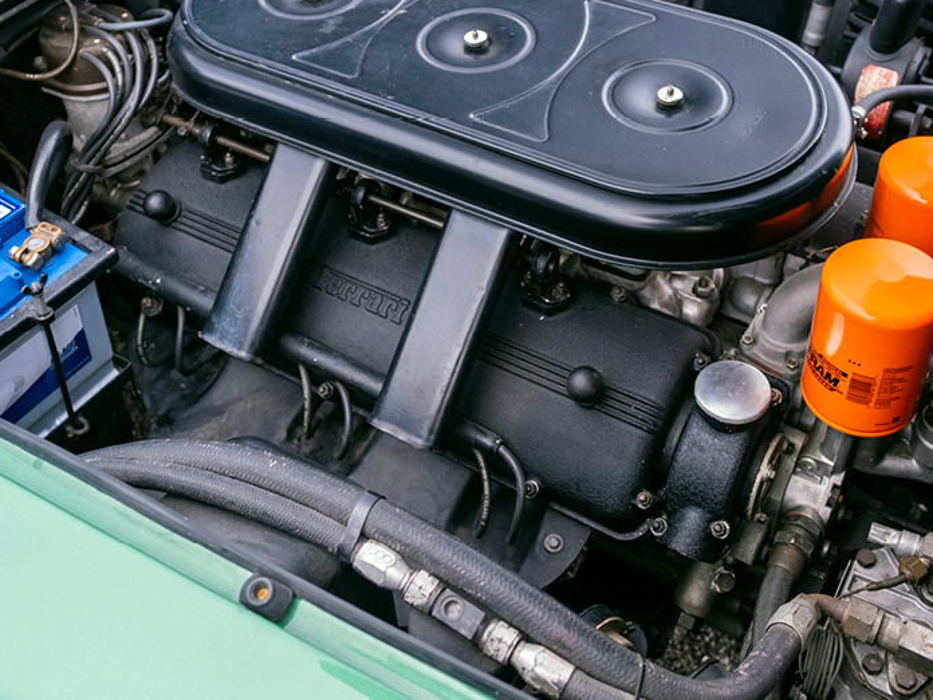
The camera sees the black oval air cleaner cover at 523,94 at a depth of 44.3 inches.
Comparing the spot at 649,250 with the spot at 258,406, the object at greater depth is the spot at 258,406.
Relative to the camera, the spot at 605,384 sits at a depth of 44.8 inches.
Measured in 3D, the distance from the spot at 258,406 to the black oval air cleaner cover at 523,94 is 15.7 inches.
The z-distance from the camera to the spot at 276,117 is 46.1 inches.
The distance of the spot at 276,117 from the spot at 649,250 is about 13.5 inches.
